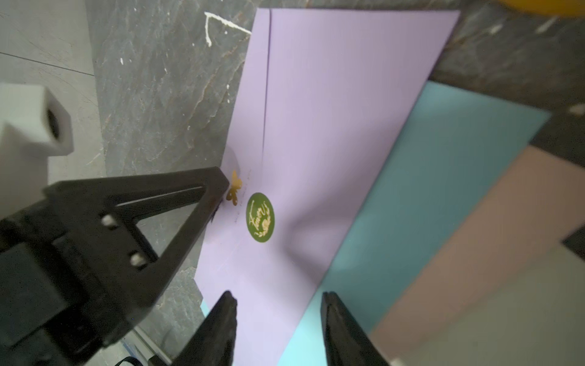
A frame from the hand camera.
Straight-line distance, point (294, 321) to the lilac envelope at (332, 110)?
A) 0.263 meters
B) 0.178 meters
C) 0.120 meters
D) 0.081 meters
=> C
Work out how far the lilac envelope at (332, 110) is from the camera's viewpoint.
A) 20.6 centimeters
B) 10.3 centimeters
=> B
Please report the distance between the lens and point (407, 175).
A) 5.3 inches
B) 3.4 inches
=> B
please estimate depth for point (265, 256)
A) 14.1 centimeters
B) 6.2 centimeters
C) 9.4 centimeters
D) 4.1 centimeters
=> A
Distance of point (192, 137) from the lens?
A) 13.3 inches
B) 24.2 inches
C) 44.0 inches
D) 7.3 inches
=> D
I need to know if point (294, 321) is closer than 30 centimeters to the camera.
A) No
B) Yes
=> B
